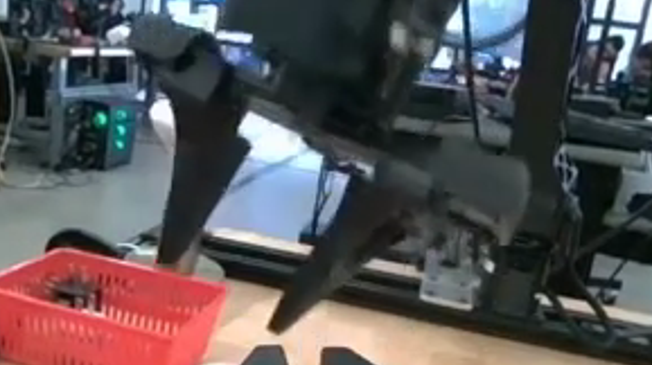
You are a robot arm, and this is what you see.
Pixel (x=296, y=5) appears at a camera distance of 24.7 cm.
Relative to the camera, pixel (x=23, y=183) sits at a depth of 406.2 cm.
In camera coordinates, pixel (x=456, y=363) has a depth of 62.3 cm.
